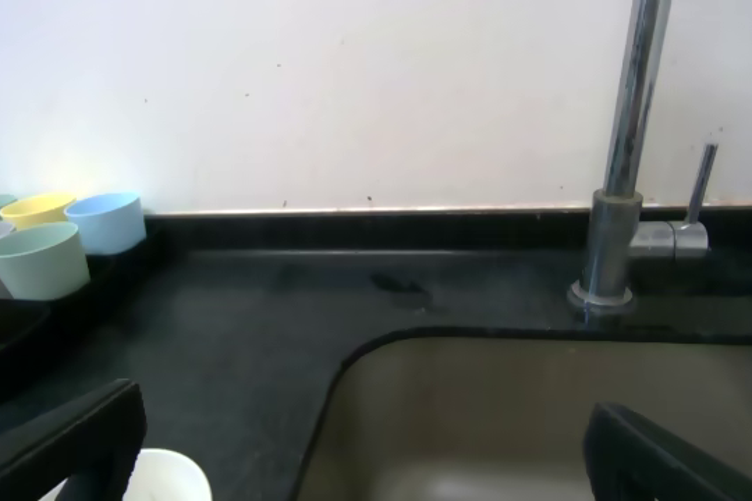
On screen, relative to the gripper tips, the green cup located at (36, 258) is higher.
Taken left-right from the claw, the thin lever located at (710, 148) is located 26.2 centimeters right.
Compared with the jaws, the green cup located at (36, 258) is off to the left.
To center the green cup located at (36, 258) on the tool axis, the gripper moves 29.0 centimeters left and 11.2 centimeters down.
